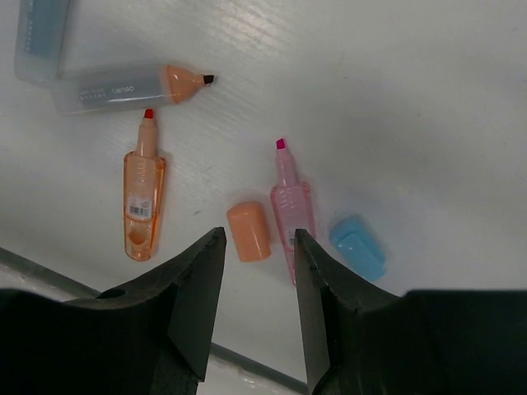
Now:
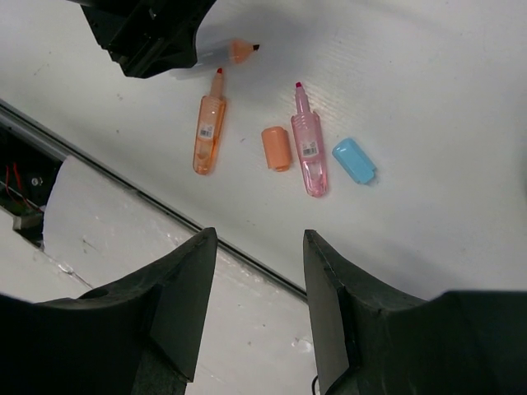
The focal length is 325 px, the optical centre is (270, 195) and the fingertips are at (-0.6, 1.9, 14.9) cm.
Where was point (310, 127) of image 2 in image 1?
[300, 207]
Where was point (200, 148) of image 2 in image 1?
[133, 229]
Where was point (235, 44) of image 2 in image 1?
[172, 75]
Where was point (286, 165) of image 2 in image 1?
[265, 257]
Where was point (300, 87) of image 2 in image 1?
[283, 148]
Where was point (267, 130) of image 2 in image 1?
[235, 209]
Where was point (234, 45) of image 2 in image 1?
[170, 76]
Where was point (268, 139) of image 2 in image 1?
[237, 223]
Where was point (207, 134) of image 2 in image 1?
[141, 212]
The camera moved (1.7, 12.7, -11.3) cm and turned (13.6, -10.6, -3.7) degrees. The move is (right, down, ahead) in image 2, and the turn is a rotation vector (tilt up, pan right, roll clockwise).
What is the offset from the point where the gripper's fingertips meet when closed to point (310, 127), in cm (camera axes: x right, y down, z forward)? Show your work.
In image 1: (300, 207)
Lens distortion: small
Corrected for the turn = (300, 207) rotated by (-13.6, 10.6, 3.7) degrees = (362, 293)
Shift in y = 293 − 127 = 166 px
Pixels from centre = 293 − 195 = 98 px
Depth = (focal length × move down − pixels from centre × move ahead) ÷ shift = (325 × 12.7 − 98 × (-11.3)) ÷ 166 = (4127.5 − (-1107.4)) ÷ 166 = 5234.9 ÷ 166 = 31.5 cm
Right of the camera = (x − centre x) × depth ÷ focal length = (310 − 270) × 31.5 ÷ 325 = 3.9 cm
Down from the camera = (y − centre y) × depth ÷ focal length = (127 − 195) × 31.5 ÷ 325 = -6.6 cm
From the fingertips = (right, down, depth) − fingertips = (3.9, -6.6, 31.5) − (-0.6, 1.9, 14.9) = (4.5, -8.5, 16.6) cm
Between the fingers? no
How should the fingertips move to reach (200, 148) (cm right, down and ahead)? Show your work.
In image 1: (133, 229)
Lens distortion: small
Corrected for the turn = (133, 229) rotated by (-13.6, 10.6, 3.7) degrees = (190, 299)
Shift in y = 299 − 148 = 151 px
Pixels from centre = 299 − 195 = 104 px
Depth = (focal length × move down − pixels from centre × move ahead) ÷ shift = (325 × 12.7 − 104 × (-11.3)) ÷ 151 = (4127.5 − (-1175.2)) ÷ 151 = 5302.7 ÷ 151 = 35.1 cm
Right of the camera = (x − centre x) × depth ÷ focal length = (200 − 270) × 35.1 ÷ 325 = -7.6 cm
Down from the camera = (y − centre y) × depth ÷ focal length = (148 − 195) × 35.1 ÷ 325 = -5.1 cm
From the fingertips = (right, down, depth) − fingertips = (-7.6, -5.1, 35.1) − (-0.6, 1.9, 14.9) = (-7.0, -7.0, 20.2) cm
Between the fingers? no
